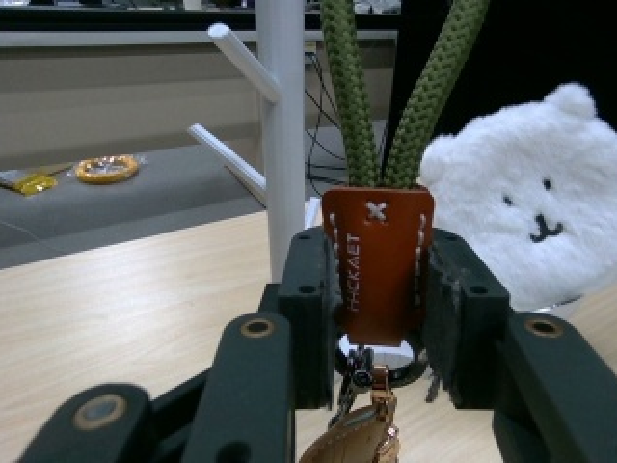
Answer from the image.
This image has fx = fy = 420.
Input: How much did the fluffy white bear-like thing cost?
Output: Can't tell from the photo.
Input: How far away does the point at pixel (357,438) sit from the point where this was shot in centimetres?
Output: roughly 9.0 centimetres
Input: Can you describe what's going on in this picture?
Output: A dark gripper is holding a reddish-brown tag attached to a thick green cord, with a ring and a tan item hanging below it. Behind it are a light wooden table, a white stand with pegs and a fluffy white bear-like face. Farther back is a grey surface with a few small items in clear wrapping and some dark cables.
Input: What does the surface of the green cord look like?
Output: The green cord has a braided, woven texture.
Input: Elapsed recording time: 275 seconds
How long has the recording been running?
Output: The recording has been running for 275 seconds.
Input: How far off is the point at (440,253) from whoever took this picture in centimetres?
Output: roughly 9.2 centimetres
